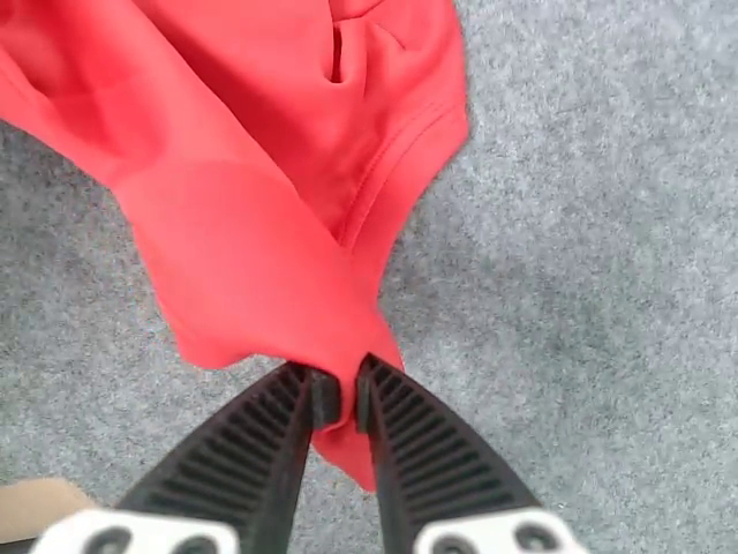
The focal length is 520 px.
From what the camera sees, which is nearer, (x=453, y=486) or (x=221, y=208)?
(x=453, y=486)

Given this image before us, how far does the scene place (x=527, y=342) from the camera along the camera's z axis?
283 millimetres

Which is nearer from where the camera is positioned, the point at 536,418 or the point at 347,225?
the point at 347,225

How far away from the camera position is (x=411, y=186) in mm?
238

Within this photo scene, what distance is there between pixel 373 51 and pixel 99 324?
0.178 m

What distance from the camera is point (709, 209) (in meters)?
0.284

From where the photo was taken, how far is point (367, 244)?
233 millimetres

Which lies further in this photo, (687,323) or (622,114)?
(687,323)

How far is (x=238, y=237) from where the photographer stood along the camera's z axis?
141 millimetres

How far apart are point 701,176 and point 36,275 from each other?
335 mm

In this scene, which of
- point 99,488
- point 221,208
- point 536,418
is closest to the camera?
point 221,208

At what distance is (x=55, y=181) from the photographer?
0.229 meters

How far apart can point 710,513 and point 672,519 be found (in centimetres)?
2.8

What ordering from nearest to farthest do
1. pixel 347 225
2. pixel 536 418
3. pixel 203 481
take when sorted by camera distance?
1. pixel 203 481
2. pixel 347 225
3. pixel 536 418

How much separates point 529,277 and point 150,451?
21.3 centimetres

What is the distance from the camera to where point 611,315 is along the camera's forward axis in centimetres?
28.7

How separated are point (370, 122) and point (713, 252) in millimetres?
206

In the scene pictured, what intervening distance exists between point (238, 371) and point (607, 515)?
0.235 m

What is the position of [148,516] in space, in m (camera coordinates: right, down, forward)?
(-0.033, 0.034, 0.075)

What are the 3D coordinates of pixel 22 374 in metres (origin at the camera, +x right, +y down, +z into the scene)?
(-0.168, 0.045, 0.244)

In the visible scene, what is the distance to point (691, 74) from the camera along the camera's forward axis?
26.6cm

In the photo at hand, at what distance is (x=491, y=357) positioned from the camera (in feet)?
0.922

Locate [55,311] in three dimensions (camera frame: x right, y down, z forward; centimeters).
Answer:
(-15.0, 1.5, 24.1)
